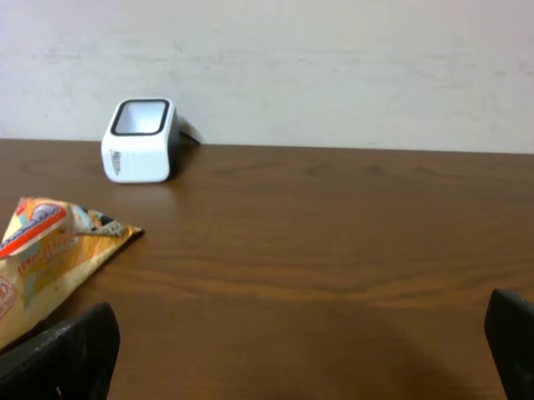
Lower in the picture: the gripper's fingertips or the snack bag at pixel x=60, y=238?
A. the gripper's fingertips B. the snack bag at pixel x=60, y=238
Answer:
A
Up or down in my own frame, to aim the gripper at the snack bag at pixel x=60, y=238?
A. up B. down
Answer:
B
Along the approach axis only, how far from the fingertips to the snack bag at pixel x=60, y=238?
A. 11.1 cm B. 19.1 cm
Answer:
B
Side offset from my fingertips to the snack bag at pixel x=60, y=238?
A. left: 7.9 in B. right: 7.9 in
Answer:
A
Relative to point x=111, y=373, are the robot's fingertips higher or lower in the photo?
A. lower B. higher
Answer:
B
